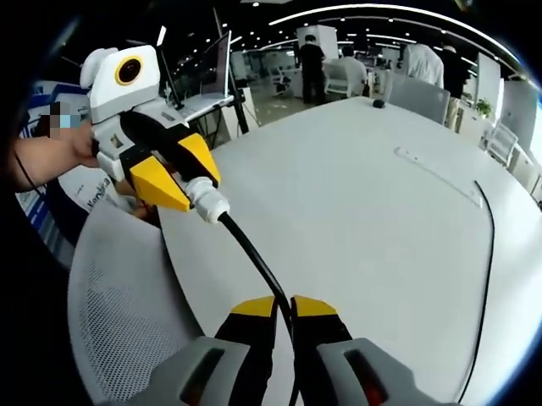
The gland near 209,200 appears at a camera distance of 4.0 inches.
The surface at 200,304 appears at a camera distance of 8.3 inches.
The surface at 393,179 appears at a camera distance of 12.7 inches.
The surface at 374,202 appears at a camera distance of 11.4 inches.
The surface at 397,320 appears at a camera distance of 6.0 inches.
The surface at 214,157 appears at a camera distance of 19.6 inches.
